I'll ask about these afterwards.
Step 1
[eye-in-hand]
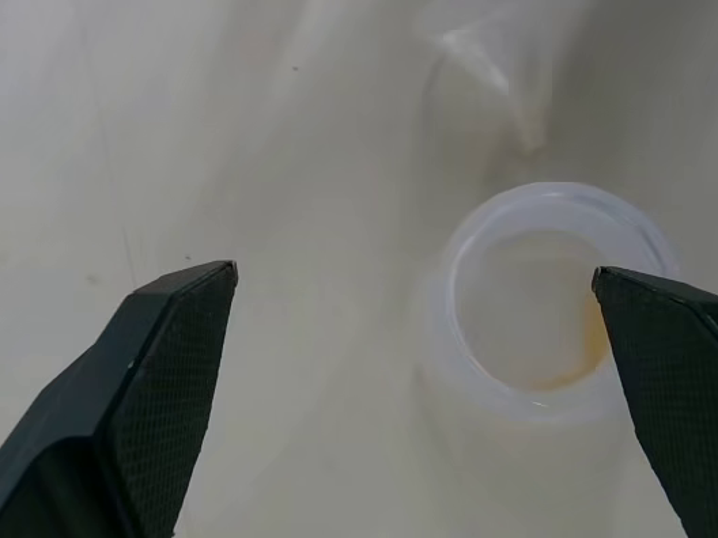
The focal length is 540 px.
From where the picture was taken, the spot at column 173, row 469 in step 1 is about 7.2 cm away.
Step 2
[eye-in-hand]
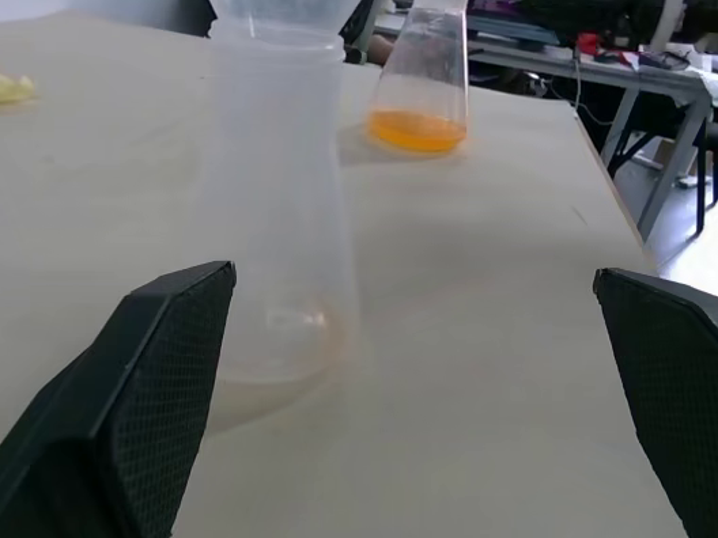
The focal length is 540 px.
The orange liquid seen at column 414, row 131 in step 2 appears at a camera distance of 45.3 cm.
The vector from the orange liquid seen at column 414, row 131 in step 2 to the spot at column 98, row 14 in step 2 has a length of 61.2 cm.
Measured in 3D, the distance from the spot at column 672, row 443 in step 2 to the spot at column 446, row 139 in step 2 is 40.8 cm.
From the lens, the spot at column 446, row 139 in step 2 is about 45.9 cm away.
